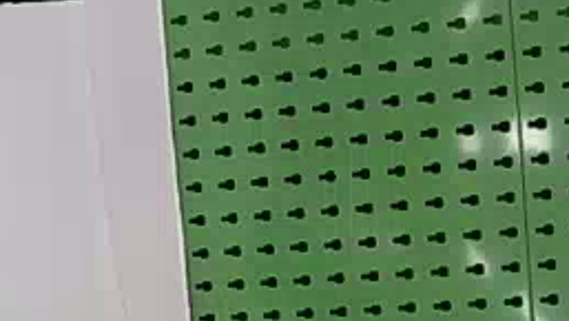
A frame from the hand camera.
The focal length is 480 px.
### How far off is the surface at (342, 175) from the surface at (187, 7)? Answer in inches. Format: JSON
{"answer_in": 13}

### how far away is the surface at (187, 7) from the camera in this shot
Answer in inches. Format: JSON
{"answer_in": 28}

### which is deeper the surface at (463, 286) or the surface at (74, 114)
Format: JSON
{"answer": "surface at (463, 286)"}

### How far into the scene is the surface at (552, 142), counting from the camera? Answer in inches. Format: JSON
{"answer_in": 26}

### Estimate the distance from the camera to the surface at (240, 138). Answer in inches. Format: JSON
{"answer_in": 28}

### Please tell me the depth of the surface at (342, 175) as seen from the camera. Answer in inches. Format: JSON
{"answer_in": 27}

